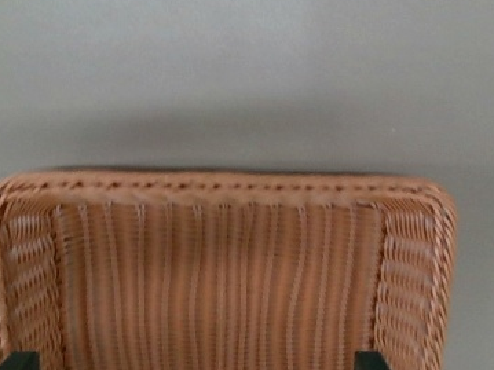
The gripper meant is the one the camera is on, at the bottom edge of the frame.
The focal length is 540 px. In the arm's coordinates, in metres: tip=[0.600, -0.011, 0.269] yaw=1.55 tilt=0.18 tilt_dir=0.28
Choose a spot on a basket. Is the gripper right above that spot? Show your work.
Basket: at (215, 295)
Spot straight below the gripper: (200, 171)
Error right in the image: about 0.009 m
Error up in the image: about -0.122 m
Image right, in the arm's axes = (cos(yaw), sin(yaw)) = (cos(1.55), sin(1.55)) = (0.021, 1.000)
Image up, in the arm's axes = (-sin(yaw), cos(yaw)) = (-1.000, 0.021)
Move = error right * image right + error up * image up = 0.009 * (0.021, 1.000) + (-0.122) * (-1.000, 0.021) = (0.122, 0.006) m
Goal = tip + move = (0.600, -0.011) + (0.122, 0.006) = (0.722, -0.005) m
Distance to move = sqrt(0.122^2 + 0.006^2) = 0.122 m
Lined up (within 0.02 m)? 0.122 >= 0.02, so no
